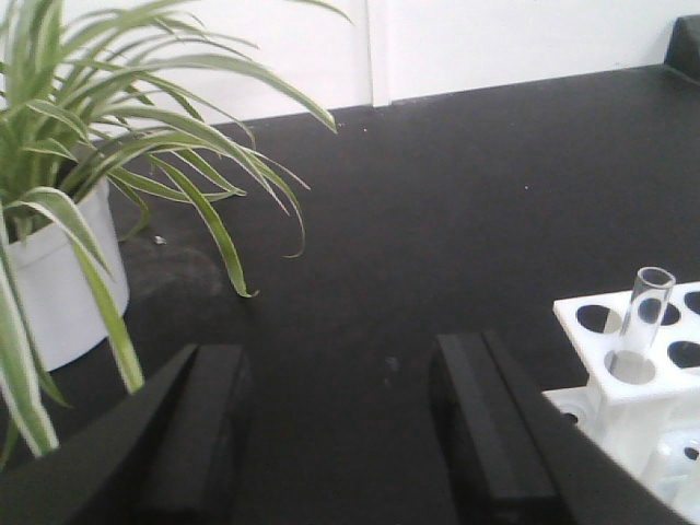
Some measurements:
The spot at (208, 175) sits 608 millimetres from the camera.
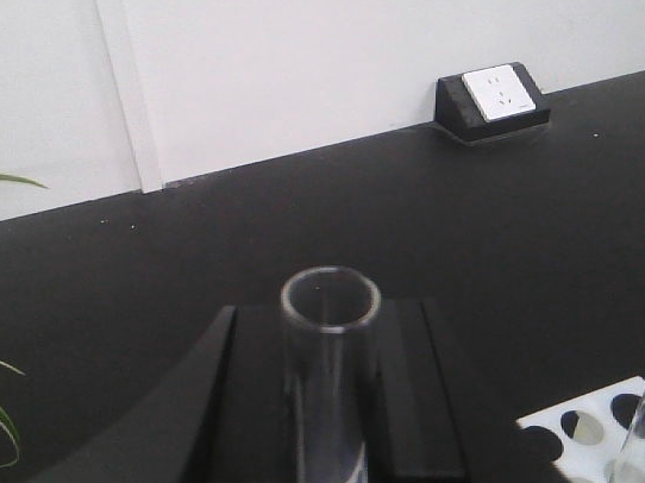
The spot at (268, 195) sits 738 millimetres from the camera.
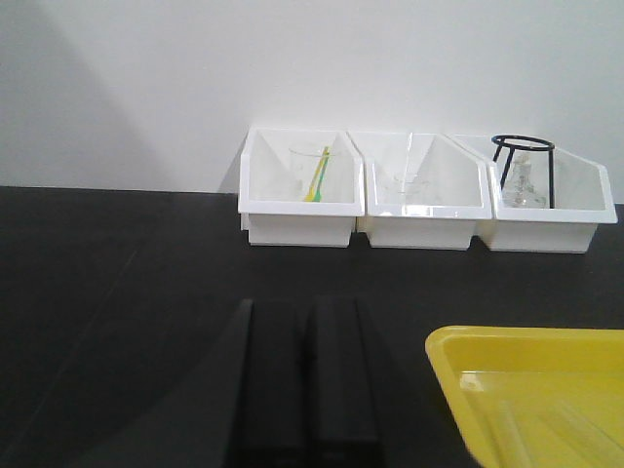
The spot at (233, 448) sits 66 millimetres from the camera.
